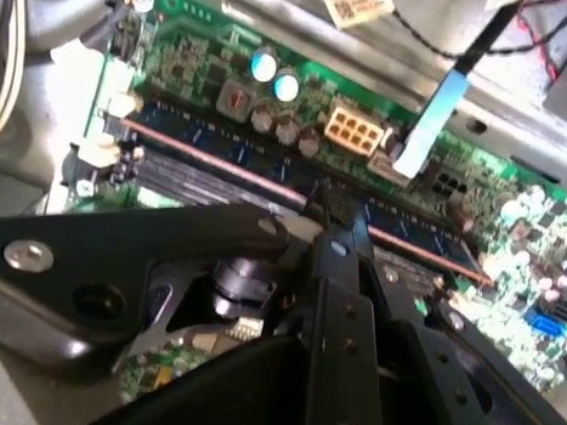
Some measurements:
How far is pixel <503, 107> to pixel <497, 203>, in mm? 37 millimetres
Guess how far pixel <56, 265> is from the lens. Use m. 0.072 metres
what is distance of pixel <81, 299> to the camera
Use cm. 7.1 centimetres
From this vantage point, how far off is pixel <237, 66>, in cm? 16.6 centimetres
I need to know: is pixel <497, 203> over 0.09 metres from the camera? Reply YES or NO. YES
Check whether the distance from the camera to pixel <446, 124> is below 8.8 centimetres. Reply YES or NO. NO
